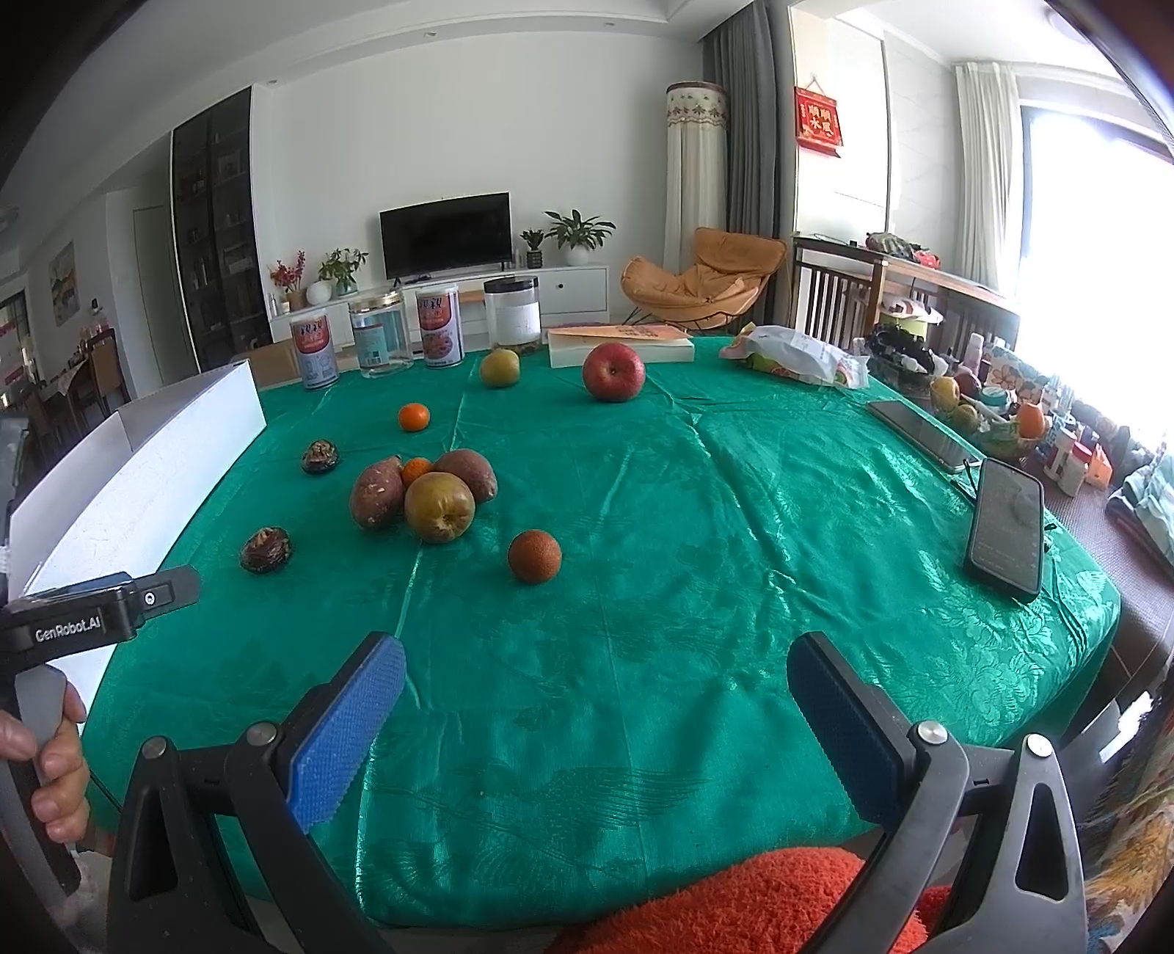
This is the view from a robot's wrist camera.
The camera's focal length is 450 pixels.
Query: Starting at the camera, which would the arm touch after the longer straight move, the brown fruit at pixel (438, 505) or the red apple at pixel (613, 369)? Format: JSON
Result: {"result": "the red apple"}
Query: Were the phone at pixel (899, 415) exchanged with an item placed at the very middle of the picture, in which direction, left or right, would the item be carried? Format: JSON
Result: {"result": "right"}
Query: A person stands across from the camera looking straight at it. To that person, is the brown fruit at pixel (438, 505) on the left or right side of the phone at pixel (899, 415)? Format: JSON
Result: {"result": "right"}
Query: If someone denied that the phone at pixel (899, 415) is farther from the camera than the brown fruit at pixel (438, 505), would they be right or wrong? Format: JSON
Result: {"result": "wrong"}
